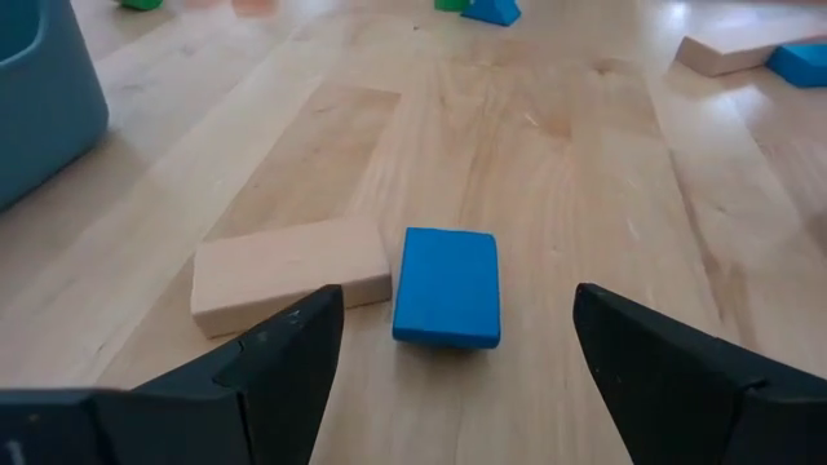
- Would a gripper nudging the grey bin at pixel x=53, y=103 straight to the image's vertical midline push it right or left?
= right
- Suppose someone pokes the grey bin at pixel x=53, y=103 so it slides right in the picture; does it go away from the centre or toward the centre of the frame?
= toward the centre
